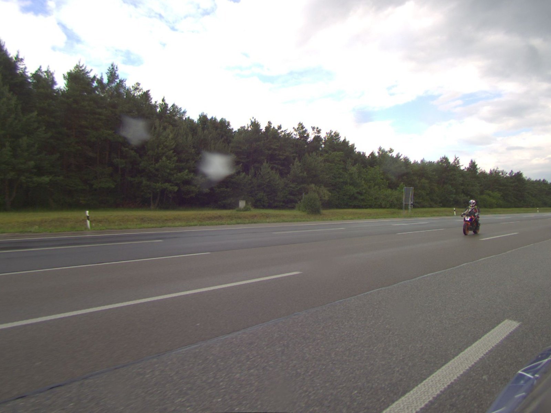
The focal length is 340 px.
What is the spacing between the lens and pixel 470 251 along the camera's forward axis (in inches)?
438

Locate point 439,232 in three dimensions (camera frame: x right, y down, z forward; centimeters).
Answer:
(844, 129, 1819)

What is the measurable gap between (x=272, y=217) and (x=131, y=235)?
1877 cm

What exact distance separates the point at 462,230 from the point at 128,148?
27684 mm

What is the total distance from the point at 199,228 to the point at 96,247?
8569 millimetres

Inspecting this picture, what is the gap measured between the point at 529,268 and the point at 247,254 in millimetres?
6752

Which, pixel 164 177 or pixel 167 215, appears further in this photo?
pixel 164 177

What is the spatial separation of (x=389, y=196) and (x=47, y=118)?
4733 cm

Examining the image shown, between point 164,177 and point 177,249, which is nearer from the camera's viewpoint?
point 177,249

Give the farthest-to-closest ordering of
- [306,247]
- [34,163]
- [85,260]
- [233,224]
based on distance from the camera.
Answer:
[34,163], [233,224], [306,247], [85,260]

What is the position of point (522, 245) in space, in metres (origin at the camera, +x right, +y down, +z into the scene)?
(8.94, 1.35, 13.02)

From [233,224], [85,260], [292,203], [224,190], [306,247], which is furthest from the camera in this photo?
[292,203]

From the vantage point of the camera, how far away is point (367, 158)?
7698cm

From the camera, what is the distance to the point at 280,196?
44.4 meters

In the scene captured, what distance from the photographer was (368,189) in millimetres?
56618

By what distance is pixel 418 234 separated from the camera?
668 inches

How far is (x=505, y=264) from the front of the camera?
8803mm

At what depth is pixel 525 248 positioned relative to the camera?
11805 millimetres

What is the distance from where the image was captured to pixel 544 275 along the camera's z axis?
7415 millimetres

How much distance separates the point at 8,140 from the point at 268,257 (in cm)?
2343

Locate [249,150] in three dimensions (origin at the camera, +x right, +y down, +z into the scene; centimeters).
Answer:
(-386, -787, 4928)

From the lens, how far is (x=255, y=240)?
13.4 metres

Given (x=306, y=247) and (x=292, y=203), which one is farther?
(x=292, y=203)
